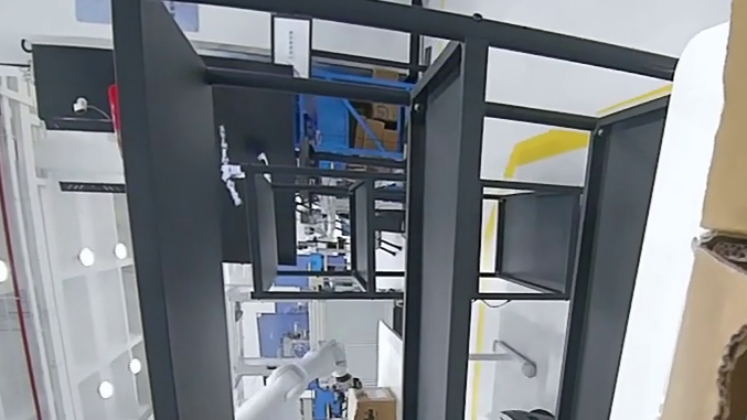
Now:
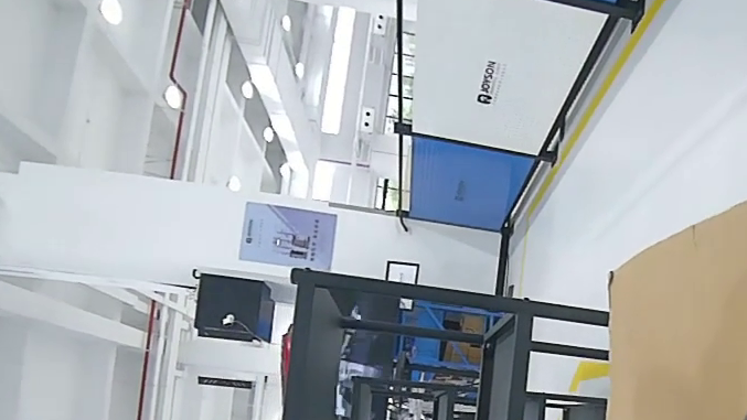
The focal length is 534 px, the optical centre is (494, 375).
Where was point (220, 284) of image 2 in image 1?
[59, 58]
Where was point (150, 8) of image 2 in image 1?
out of view
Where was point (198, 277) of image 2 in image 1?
[29, 49]
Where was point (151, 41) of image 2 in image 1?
out of view
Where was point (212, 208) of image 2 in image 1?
out of view
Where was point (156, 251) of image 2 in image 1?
out of view
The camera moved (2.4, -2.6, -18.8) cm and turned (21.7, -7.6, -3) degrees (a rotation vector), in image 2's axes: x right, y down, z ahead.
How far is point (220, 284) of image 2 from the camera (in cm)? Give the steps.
In image 1: (59, 58)
Lens distortion: too large to triangulate
Estimated depth ≈ 333.0 cm
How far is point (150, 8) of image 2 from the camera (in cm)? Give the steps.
In image 1: out of view, so can't triangulate
Estimated depth ≈ 461.0 cm
